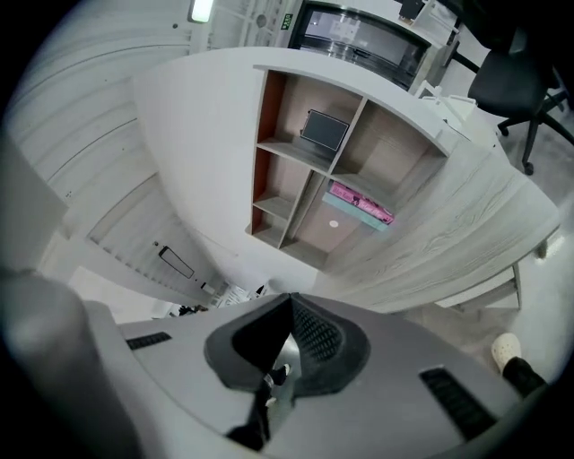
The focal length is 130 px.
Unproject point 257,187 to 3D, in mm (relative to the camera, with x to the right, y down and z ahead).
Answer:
(-155, -190, 621)

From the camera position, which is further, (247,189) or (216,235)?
(216,235)

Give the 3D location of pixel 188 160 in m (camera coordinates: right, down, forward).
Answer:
(-0.748, -0.492, 0.802)

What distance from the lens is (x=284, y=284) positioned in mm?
1767

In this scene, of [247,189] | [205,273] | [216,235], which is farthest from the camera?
[205,273]

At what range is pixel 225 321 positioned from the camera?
0.189ft

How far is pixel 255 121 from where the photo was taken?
47.2 centimetres

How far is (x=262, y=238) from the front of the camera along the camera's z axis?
88.8 centimetres

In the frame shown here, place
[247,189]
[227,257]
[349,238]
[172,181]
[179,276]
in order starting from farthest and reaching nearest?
[179,276]
[227,257]
[172,181]
[247,189]
[349,238]

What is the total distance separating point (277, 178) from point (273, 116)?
0.292 metres

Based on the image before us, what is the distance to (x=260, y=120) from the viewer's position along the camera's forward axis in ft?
1.176

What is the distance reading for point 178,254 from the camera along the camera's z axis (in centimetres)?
214.3

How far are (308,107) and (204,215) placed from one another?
1387 mm

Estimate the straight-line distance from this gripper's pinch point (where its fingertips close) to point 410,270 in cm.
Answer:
31.3

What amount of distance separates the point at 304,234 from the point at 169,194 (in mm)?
1784

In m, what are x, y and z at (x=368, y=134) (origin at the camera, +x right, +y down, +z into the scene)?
(0.257, -0.312, 0.362)

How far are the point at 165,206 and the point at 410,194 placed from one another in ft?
8.235

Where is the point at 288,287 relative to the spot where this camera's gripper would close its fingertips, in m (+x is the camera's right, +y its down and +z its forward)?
(-0.024, 0.775, 1.688)

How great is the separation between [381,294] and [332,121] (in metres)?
0.475

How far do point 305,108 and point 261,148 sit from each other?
0.215m

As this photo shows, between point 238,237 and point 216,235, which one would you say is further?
point 216,235

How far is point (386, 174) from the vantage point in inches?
16.77

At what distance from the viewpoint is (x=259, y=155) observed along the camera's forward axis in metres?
0.478

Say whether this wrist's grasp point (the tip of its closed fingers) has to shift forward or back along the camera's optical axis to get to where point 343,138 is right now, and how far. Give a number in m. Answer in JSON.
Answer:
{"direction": "forward", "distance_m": 0.210}

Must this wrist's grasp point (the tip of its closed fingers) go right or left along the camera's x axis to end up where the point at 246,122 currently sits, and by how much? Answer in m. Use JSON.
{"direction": "left", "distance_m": 0.185}

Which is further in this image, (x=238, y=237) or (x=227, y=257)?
(x=227, y=257)

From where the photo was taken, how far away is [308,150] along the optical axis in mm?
480
